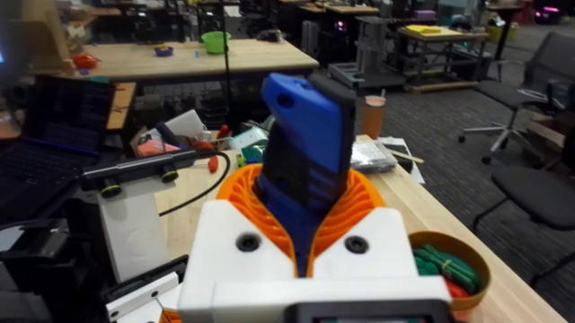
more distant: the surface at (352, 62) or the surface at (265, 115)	the surface at (352, 62)
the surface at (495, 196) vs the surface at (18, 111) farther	the surface at (495, 196)
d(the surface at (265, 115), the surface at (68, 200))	2.24 m
